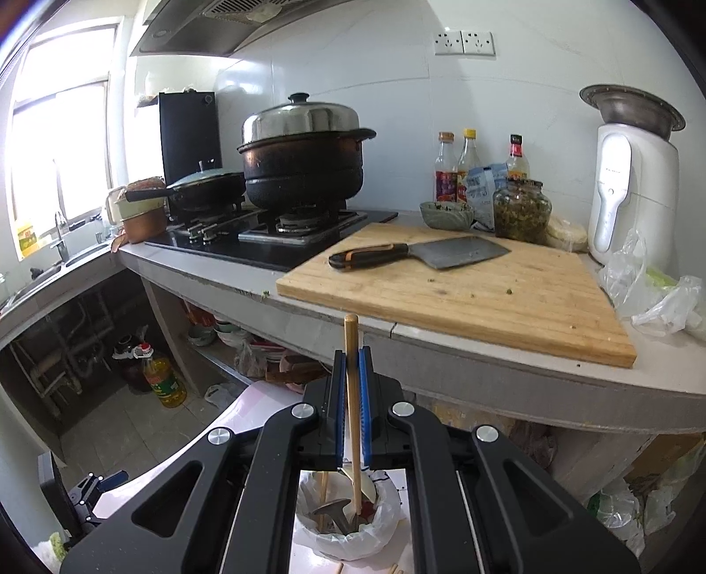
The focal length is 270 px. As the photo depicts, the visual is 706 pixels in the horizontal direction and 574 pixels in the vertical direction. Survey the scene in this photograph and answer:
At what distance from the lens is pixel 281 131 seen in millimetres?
425

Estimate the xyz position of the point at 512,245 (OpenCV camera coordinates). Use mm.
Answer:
(297, -84, 429)

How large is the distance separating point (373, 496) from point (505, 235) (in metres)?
0.495

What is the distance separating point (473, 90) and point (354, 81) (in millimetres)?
363

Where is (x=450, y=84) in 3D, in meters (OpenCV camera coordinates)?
(0.270, -0.555, 0.532)

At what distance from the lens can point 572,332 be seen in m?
0.201

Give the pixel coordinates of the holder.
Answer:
(349, 538)

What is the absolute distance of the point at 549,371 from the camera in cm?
19.4

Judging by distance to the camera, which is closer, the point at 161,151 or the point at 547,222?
the point at 547,222

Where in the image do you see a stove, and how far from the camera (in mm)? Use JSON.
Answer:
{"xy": [275, 254], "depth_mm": 473}

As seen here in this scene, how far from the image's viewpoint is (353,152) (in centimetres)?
49.8

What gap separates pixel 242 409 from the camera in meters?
0.515

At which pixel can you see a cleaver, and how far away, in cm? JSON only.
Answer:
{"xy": [424, 254], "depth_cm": 38.2}

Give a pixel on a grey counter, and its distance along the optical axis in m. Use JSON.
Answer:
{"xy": [486, 366], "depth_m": 0.227}

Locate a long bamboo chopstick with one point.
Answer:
[351,398]

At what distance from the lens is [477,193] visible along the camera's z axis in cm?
53.9

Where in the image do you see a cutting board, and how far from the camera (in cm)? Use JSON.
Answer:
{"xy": [486, 291], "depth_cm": 28.7}

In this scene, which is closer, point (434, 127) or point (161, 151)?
point (434, 127)

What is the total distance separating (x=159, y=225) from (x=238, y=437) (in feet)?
3.529

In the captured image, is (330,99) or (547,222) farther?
(330,99)

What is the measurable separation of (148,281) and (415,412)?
1.096 meters

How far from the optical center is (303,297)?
1.064 ft

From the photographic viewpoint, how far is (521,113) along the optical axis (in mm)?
474
